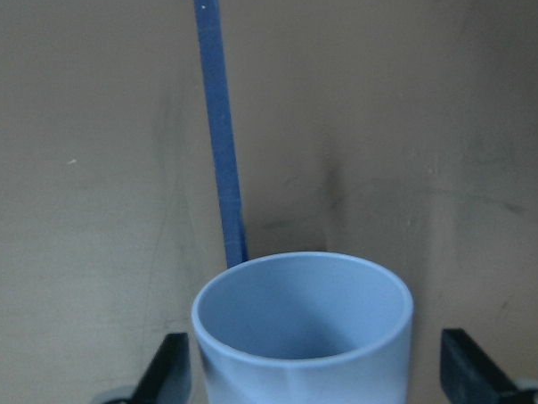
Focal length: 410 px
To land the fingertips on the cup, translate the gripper 1 cm left, 0 cm up and 2 cm forward.
